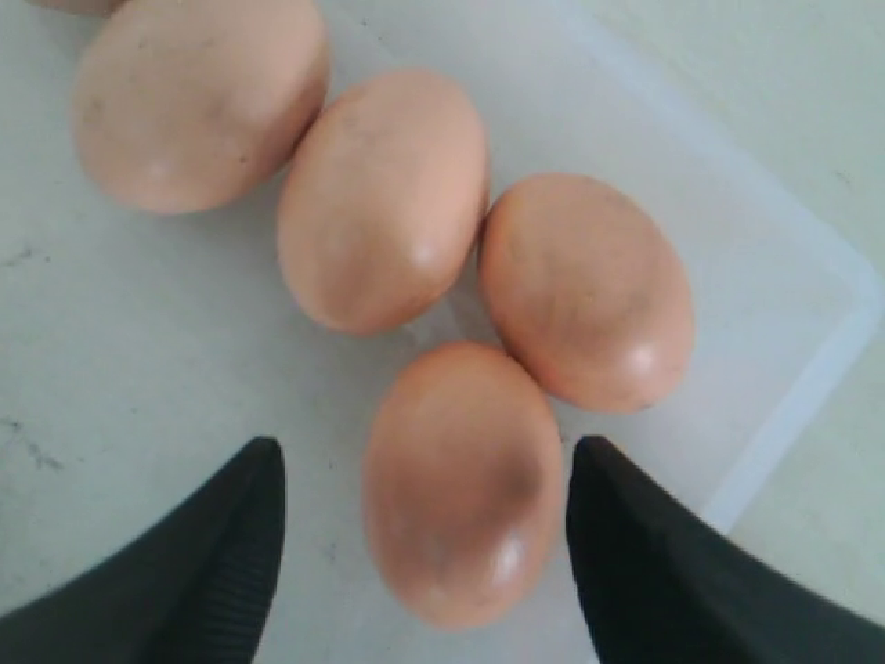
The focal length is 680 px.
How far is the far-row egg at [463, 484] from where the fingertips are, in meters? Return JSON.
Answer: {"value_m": 0.007}
